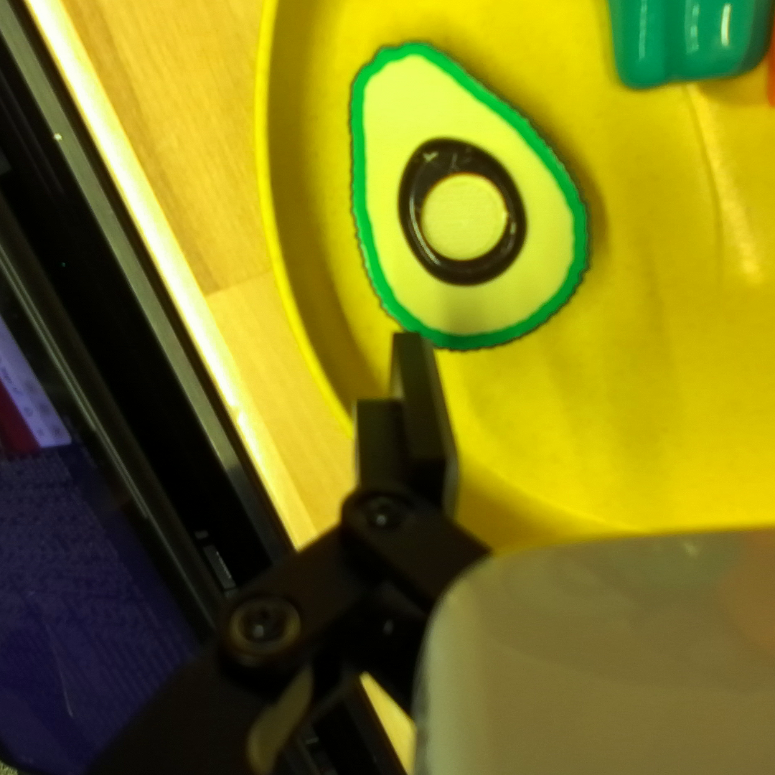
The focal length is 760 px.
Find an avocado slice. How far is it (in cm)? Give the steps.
Location: (540, 216)
Endpoints: (432, 46), (498, 344)
Size in the image = √((498 - 432)² + (344 - 46)²) = 305 px
Actual size ≈ 6.5 cm
Distance from the camera = focal length × actual size / size in the image = 760 × 6.5 / 305 = 16.2 cm
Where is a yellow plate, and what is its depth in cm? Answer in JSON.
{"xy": [710, 446], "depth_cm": 20.8}
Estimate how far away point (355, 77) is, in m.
0.160
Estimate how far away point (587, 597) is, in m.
0.072
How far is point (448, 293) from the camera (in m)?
0.170
